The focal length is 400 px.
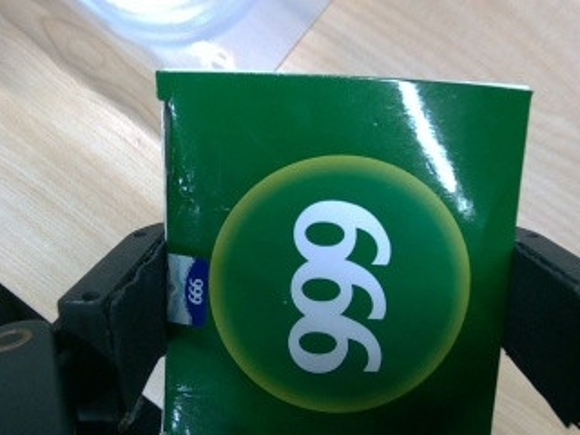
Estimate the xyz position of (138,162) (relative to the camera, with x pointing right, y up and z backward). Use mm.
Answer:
(-85, 31, -221)

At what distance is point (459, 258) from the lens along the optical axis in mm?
81

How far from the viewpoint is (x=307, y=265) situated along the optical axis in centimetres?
8.2

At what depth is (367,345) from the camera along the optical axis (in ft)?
0.274

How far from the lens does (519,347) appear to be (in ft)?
0.266

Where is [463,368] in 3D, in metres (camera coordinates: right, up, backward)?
(0.037, -0.033, -0.084)

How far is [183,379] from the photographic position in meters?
0.087

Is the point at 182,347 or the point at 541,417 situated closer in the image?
the point at 182,347

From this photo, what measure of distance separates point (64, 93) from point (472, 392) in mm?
242

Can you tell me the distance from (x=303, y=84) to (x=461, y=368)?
0.069 metres

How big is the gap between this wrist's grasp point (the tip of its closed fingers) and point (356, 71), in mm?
144

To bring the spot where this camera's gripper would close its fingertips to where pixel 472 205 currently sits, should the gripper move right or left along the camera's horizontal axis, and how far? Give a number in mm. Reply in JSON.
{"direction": "right", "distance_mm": 27}

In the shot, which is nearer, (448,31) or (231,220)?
(231,220)

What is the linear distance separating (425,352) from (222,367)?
4.4 cm

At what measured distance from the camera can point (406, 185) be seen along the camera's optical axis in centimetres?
7.9

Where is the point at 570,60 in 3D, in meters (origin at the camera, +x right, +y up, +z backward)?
(0.159, 0.089, -0.221)

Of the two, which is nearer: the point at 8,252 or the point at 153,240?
the point at 153,240

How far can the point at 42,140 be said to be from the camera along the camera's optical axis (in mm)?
222

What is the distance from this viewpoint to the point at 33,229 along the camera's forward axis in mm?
220

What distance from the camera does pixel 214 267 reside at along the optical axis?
83 millimetres

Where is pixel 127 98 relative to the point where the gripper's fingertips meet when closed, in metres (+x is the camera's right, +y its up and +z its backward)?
(-0.101, 0.074, -0.110)

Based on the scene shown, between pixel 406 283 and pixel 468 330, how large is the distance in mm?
17

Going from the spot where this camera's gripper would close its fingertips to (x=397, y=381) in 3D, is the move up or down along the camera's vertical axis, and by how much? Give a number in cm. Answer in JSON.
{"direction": "down", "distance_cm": 2.9}
